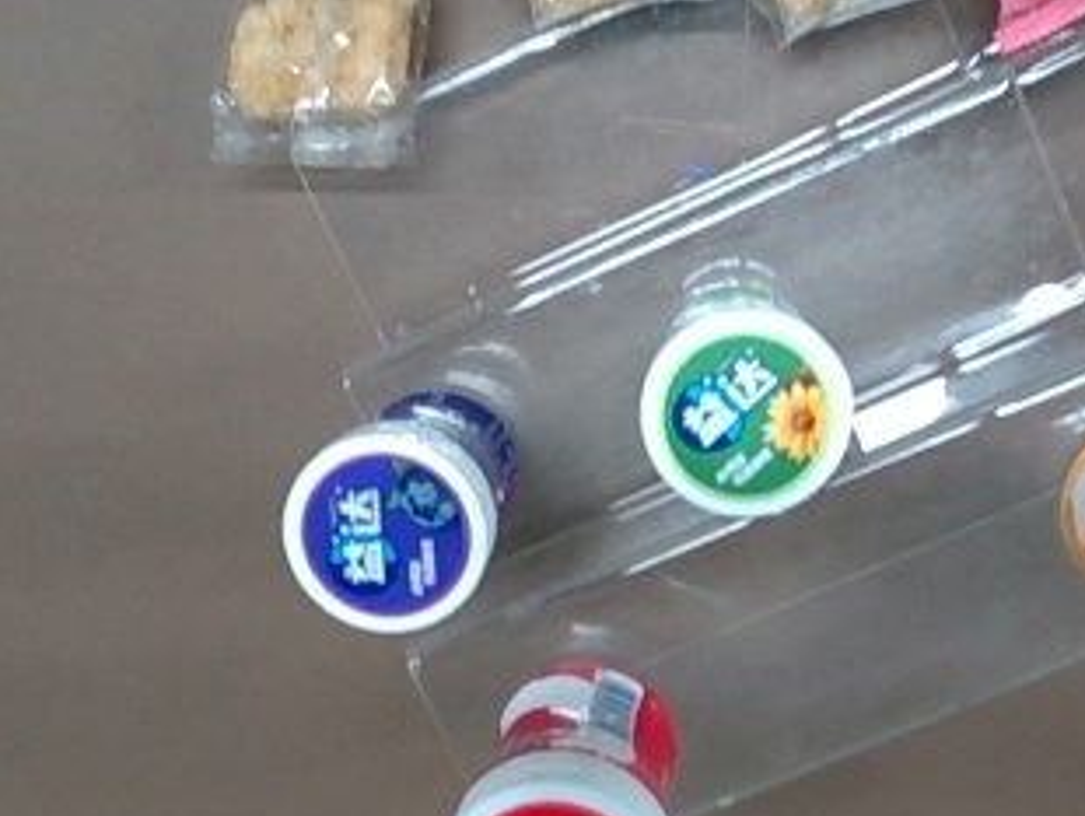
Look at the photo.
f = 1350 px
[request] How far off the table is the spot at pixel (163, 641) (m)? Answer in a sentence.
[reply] It's 0.000 m up.
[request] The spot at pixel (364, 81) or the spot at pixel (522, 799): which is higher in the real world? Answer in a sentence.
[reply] The spot at pixel (522, 799) is higher.
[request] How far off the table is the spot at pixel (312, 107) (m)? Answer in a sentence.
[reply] Its height is 0.050 m.
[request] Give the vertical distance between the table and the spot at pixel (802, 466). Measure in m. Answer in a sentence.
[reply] Its height is 0.170 m.
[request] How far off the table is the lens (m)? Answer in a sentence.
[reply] It's 0.515 m up.
